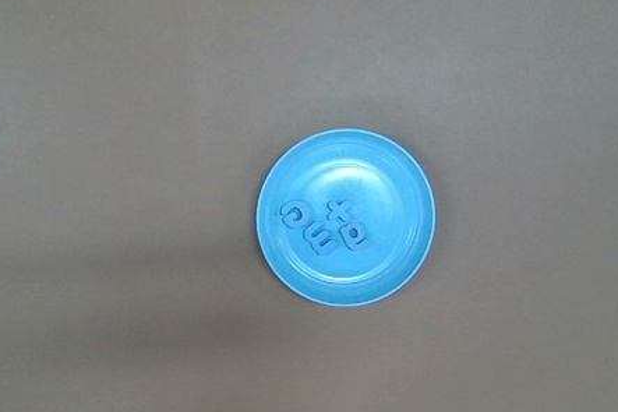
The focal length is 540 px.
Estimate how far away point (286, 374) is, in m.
0.65
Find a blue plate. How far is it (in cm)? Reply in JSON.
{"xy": [348, 207], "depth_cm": 61.1}
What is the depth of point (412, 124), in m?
0.60
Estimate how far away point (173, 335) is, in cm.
64.8
